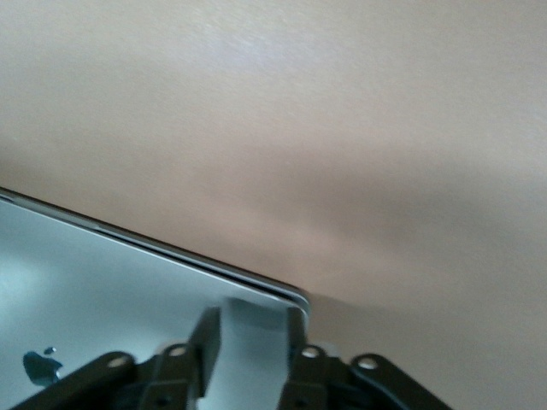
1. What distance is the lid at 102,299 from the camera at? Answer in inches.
Approximately 7.5 in
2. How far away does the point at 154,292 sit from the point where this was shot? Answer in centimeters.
Approximately 18.3 cm
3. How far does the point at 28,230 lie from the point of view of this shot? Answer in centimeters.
Approximately 18.5 cm
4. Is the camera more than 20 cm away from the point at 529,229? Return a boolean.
False
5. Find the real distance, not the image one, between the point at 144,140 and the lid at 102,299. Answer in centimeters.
Approximately 9.6 cm
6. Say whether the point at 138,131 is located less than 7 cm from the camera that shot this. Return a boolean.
False
